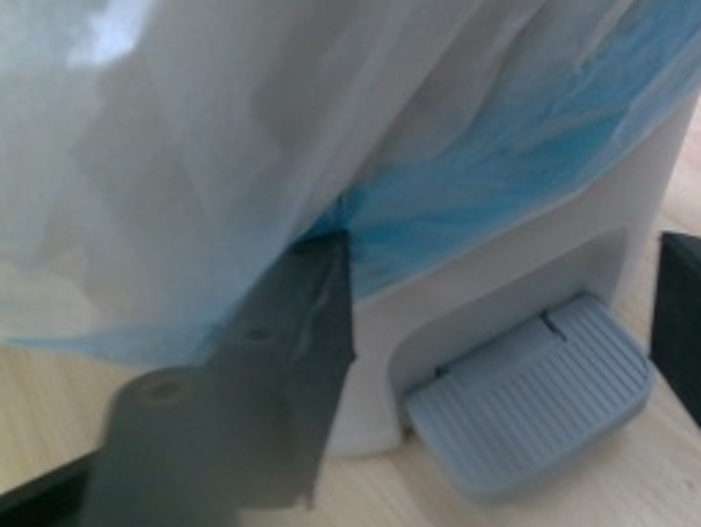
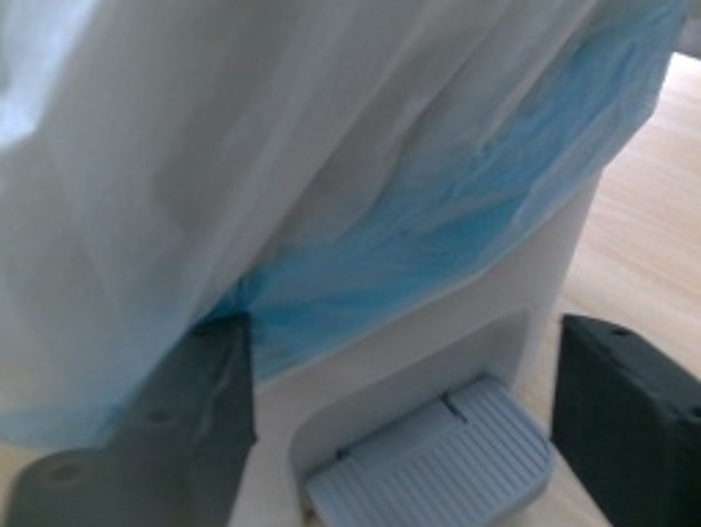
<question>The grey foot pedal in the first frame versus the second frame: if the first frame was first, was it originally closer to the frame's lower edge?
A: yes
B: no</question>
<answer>B: no</answer>
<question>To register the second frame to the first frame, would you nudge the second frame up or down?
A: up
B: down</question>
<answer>A: up</answer>
